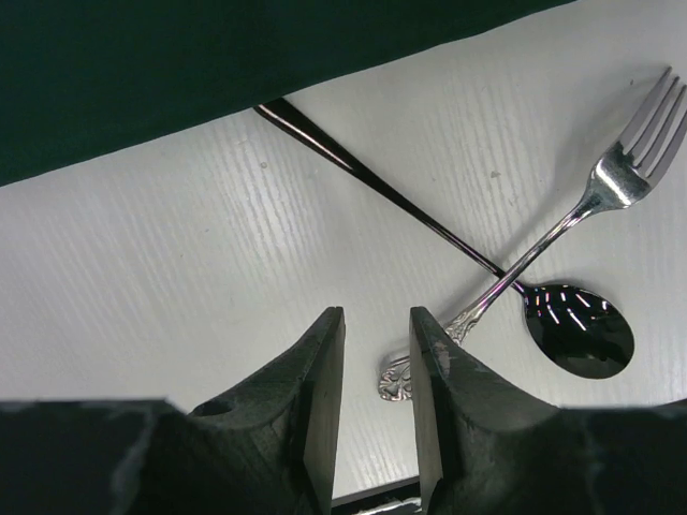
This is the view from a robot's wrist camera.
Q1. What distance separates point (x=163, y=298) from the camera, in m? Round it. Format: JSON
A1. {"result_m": 0.23}

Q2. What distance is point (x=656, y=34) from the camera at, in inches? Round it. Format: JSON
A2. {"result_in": 7}

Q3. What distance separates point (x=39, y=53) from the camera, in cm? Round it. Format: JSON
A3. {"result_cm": 19}

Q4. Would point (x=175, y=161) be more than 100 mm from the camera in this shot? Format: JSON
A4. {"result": true}

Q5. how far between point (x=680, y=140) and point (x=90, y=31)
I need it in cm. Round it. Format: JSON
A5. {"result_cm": 25}

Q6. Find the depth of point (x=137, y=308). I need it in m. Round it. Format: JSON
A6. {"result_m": 0.23}

